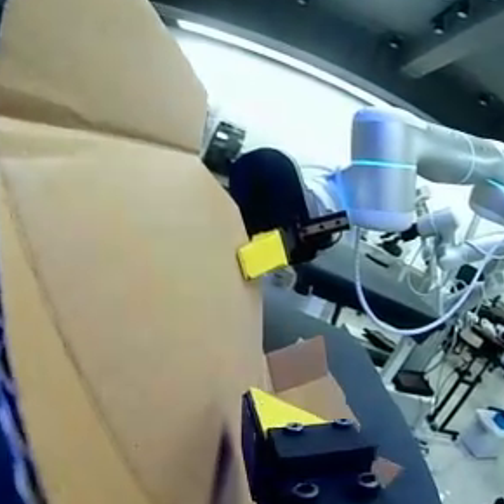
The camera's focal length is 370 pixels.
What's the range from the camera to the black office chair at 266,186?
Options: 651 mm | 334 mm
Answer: 334 mm
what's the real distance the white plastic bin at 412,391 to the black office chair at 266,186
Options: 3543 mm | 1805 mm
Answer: 1805 mm
